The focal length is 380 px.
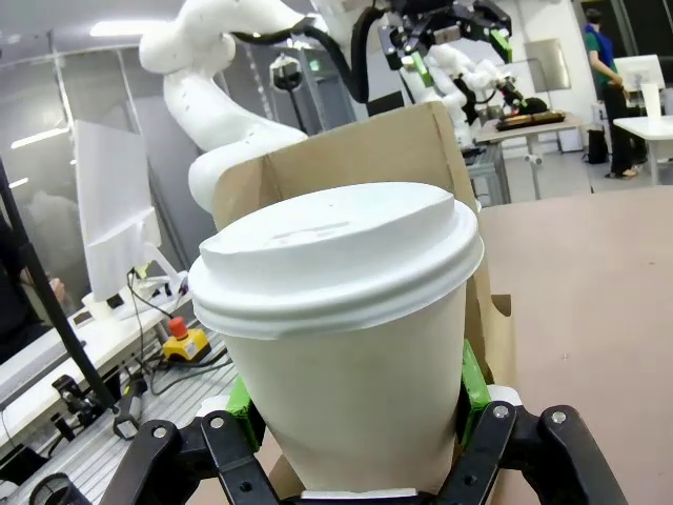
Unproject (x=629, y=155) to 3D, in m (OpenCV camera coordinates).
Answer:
(2.985, -1.079, 2.984)

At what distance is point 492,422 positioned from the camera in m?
0.090

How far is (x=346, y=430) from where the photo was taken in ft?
0.297

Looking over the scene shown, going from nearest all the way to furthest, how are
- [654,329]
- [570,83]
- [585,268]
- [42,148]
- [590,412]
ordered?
[590,412] < [654,329] < [585,268] < [42,148] < [570,83]

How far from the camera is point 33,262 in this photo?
407 millimetres

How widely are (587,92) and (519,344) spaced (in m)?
6.023

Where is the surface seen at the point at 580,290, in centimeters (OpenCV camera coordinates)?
(26.7, 3.2, 35.9)

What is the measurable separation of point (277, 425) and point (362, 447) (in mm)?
25

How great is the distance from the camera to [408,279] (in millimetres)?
73

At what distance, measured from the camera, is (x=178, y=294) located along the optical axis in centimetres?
90.6

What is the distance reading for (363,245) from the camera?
7.2 cm

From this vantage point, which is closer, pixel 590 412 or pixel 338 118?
pixel 590 412

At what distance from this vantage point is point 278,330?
76mm

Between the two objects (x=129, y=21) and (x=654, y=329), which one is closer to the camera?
(x=654, y=329)

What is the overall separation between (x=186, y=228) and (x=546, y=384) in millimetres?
3619

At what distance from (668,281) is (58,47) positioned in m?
3.348

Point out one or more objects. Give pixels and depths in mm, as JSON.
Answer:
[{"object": "carrier", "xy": [358, 146], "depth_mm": 156}]

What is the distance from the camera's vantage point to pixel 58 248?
228.2 centimetres
